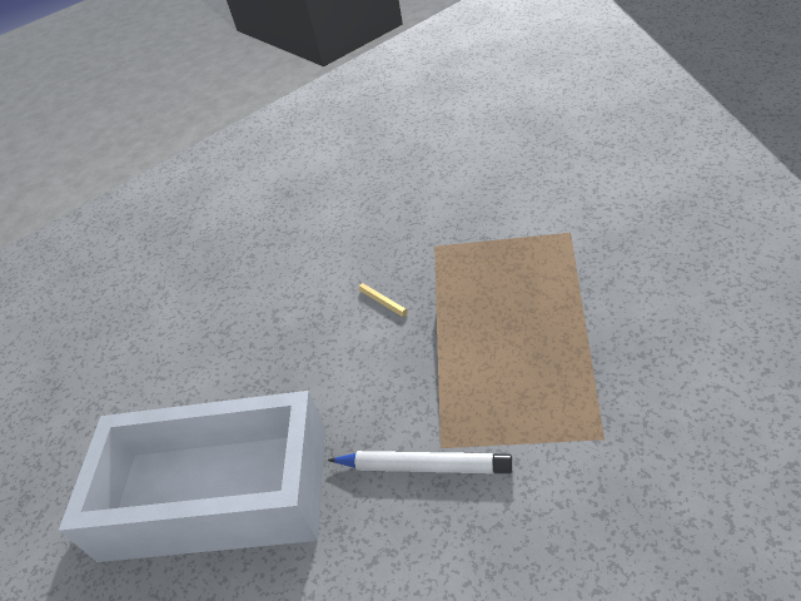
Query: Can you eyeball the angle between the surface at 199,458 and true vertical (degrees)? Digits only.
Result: 90
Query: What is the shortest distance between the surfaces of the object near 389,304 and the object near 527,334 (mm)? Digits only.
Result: 22
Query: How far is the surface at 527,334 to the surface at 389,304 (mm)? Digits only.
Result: 100
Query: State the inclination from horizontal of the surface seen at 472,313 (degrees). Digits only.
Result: 14
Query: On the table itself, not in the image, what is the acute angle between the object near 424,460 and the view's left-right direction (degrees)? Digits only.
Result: 7
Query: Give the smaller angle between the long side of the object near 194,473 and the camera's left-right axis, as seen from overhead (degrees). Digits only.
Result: 1
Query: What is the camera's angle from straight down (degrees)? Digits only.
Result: 46
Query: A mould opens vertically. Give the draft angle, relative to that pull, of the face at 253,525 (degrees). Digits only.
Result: 0
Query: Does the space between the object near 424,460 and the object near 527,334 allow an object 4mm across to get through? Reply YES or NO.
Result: YES.
